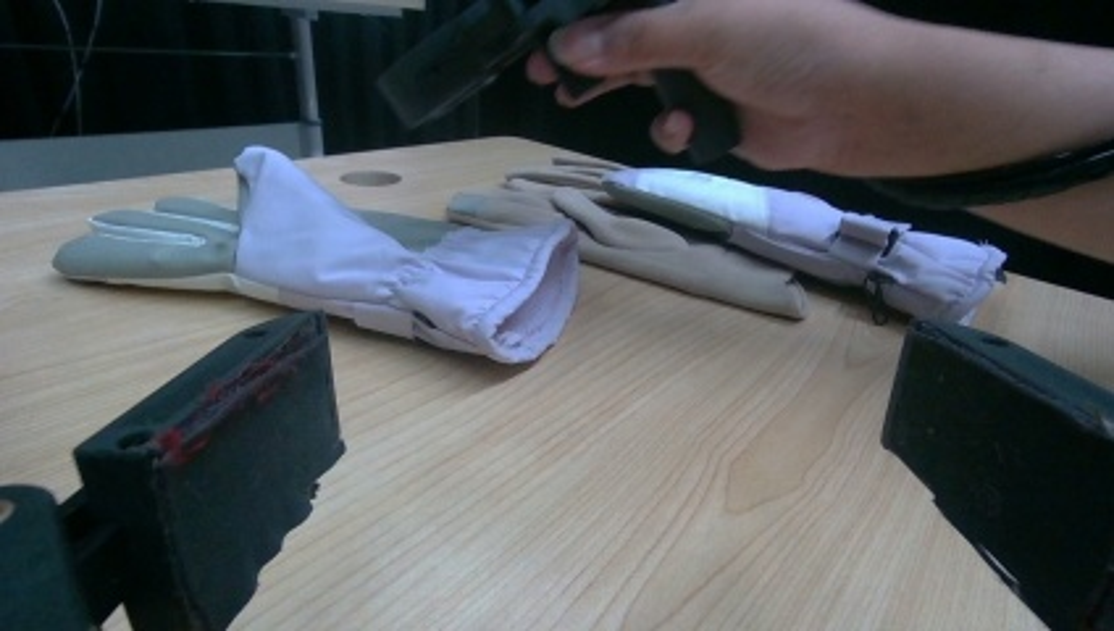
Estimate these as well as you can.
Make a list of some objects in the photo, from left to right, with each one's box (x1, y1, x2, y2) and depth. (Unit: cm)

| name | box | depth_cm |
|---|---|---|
| white and gray glove | [53, 147, 578, 363] | 22.6 |
| beige glove | [449, 160, 807, 318] | 36.2 |
| white and gray glove | [602, 168, 1006, 323] | 30.8 |

